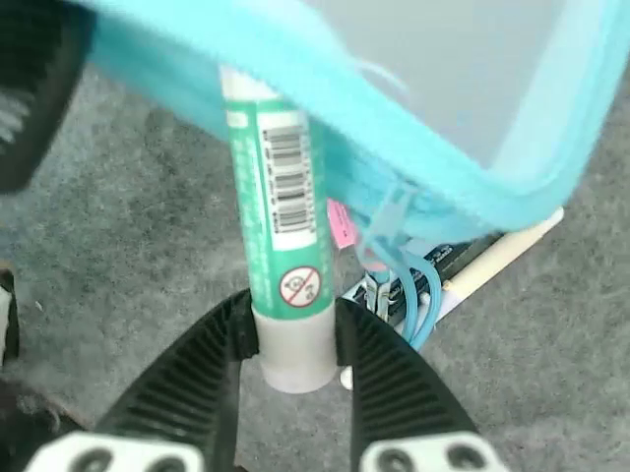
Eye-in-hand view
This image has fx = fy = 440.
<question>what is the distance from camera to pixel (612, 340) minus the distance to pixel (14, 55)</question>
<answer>Roughly 16.4 cm</answer>
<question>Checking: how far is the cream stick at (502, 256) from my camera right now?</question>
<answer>Roughly 21.8 cm</answer>
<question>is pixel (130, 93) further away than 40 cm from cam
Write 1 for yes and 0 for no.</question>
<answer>0</answer>
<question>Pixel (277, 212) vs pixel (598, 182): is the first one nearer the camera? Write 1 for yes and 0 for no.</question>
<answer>1</answer>
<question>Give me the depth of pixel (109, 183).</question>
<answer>Roughly 20.9 cm</answer>
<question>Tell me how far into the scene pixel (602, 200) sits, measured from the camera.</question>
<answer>Roughly 21.8 cm</answer>
